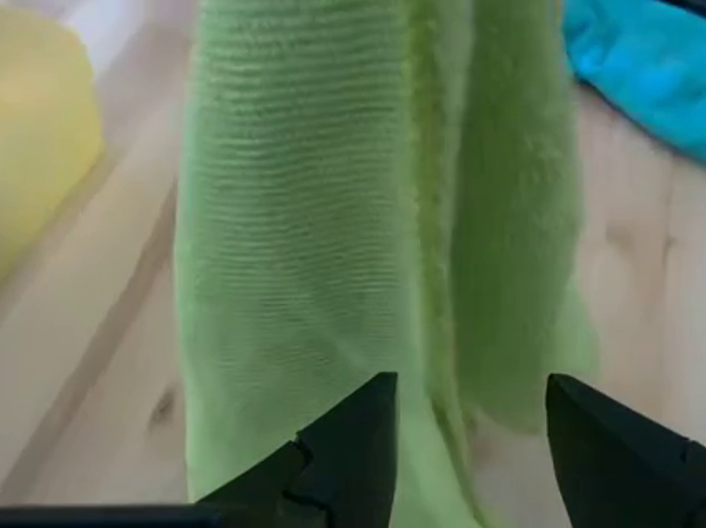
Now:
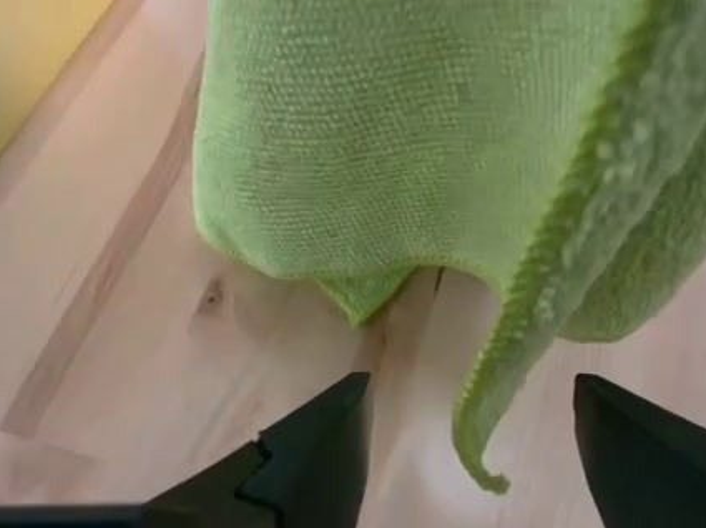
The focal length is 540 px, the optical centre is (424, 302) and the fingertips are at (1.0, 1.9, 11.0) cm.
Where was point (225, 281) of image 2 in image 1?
[175, 392]
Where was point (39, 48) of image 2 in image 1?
[33, 201]
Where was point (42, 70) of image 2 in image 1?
[34, 218]
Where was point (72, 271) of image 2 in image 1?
[49, 387]
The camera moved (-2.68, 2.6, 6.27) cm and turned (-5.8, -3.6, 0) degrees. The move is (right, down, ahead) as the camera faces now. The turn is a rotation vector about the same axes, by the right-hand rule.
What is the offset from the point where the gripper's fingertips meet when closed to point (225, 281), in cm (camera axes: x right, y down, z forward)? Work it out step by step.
Same point in image 1: (175, 392)
Lens distortion: small
Without the rotation = (175, 392) rotated by (5.8, 3.6, 0) degrees = (218, 335)
Shift in y = 335 - 281 = 54 px
Pixels from centre = 335 - 302 = 33 px
Depth = (focal length × move down - pixels from centre × move ahead) / shift = (540 × 2.6 - 33 × 6.27) / 54 = (1404 - 206.91) / 54 = 1197.09 / 54 = 22.2 cm
Right of the camera = (x - centre x) × depth / focal length = (225 - 424) × 22.2 / 540 = -8.2 cm
Down from the camera = (y - centre y) × depth / focal length = (281 - 302) × 22.2 / 540 = -0.9 cm
From the fingertips = (right, down, depth) - fingertips = (-8.2, -0.9, 22.2) - (1.0, 1.9, 11.0) = (-9.2, -2.8, 11.2) cm
Between the fingers? no
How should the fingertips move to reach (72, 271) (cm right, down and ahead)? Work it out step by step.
Same point in image 1: (49, 387)
Lens distortion: small
Without the rotation = (49, 387) rotated by (5.8, 3.6, 0) degrees = (101, 329)
Shift in y = 329 - 271 = 58 px
Pixels from centre = 329 - 302 = 27 px
Depth = (focal length × move down - pixels from centre × move ahead) / shift = (540 × 2.6 - 27 × 6.27) / 58 = (1404 - 169.29) / 58 = 1234.71 / 58 = 21.3 cm
Right of the camera ≈ -14.1 cm
Down from the camera ≈ -1.2 cm
From the fingertips = (right, down, depth) - fingertips = (-14.1, -1.2, 21.3) - (1.0, 1.9, 11.0) = (-15.1, -3.1, 10.3) cm
Between the fingers? no
